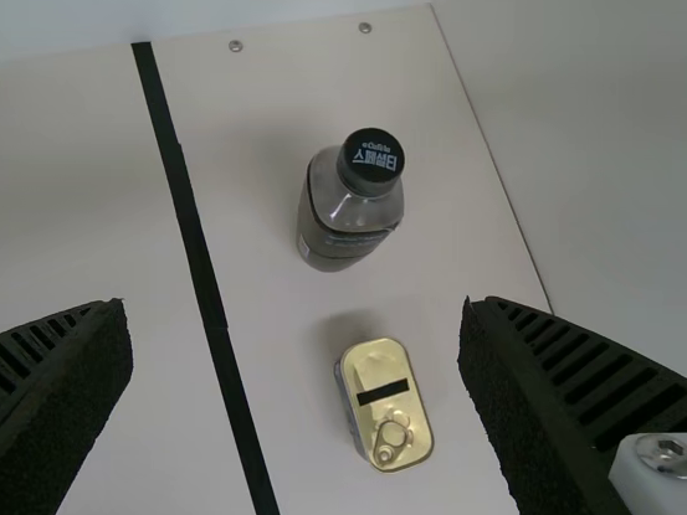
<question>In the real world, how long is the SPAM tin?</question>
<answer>roughly 9.9 cm</answer>
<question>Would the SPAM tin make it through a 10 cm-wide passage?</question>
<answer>yes</answer>
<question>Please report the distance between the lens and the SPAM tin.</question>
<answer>roughly 37.9 cm</answer>
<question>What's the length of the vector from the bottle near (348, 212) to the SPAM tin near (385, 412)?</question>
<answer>roughly 16.1 cm</answer>
